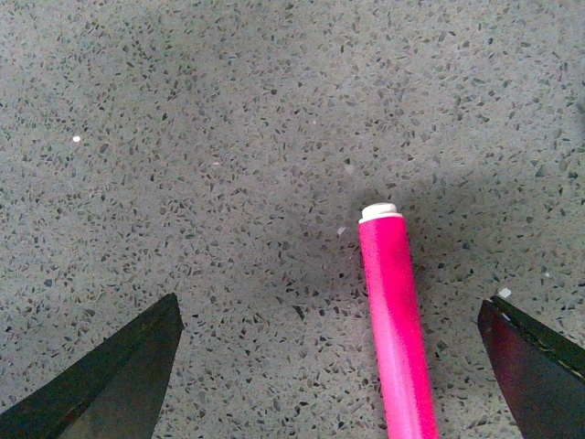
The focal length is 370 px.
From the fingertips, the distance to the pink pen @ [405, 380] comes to 3.8 cm.
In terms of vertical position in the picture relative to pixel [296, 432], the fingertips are further up.
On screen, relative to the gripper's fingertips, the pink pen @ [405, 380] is lower.
